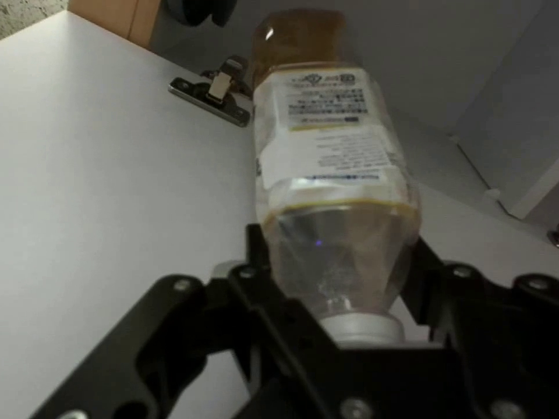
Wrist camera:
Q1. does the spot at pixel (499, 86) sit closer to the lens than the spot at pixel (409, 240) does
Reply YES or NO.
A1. NO

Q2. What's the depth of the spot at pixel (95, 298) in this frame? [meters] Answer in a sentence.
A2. From the look of it, the spot at pixel (95, 298) is 0.165 metres from the camera.

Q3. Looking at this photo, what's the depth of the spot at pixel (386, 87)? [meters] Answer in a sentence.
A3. The depth of the spot at pixel (386, 87) is 0.590 metres.

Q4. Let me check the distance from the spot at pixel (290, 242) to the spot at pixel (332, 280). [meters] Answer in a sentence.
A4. The direct distance between the spot at pixel (290, 242) and the spot at pixel (332, 280) works out to 0.018 metres.

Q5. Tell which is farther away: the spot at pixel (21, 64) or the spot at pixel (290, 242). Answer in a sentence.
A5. Given the spot at pixel (21, 64) and the spot at pixel (290, 242), the farther one from the lens is the spot at pixel (21, 64).

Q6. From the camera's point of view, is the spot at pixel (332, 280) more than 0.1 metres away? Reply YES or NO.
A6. YES

